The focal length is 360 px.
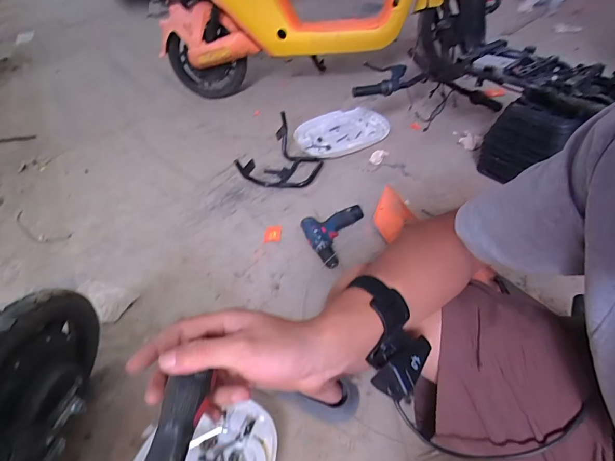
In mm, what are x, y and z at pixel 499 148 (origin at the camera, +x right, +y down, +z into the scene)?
(566, -243, 1052)

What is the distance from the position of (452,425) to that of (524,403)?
89 mm

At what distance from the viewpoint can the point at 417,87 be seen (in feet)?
4.840

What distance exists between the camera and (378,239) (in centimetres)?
104.2

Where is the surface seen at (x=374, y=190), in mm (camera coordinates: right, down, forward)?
(230, -139, 1228)

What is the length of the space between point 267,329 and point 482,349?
24.5 cm

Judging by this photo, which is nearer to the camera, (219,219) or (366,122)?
(219,219)

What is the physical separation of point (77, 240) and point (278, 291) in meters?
0.725

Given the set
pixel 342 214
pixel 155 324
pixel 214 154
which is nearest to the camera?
pixel 155 324

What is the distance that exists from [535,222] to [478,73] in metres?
1.018

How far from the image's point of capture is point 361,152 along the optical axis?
1.335m

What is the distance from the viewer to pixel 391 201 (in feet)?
3.286

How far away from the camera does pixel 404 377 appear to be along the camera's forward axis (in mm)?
301

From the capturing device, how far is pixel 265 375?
25.9 cm

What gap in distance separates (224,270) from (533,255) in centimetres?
83.2

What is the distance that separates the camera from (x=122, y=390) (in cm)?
79.7

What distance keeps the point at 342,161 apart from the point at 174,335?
3.584ft

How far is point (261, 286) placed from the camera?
968mm

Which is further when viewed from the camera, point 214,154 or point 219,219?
point 214,154

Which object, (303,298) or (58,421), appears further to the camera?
(303,298)

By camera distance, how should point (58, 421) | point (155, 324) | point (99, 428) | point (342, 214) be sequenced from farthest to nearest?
point (342, 214), point (155, 324), point (99, 428), point (58, 421)

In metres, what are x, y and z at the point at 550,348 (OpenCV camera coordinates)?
(0.253, 0.122, 0.371)

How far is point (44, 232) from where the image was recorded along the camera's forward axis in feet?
4.048
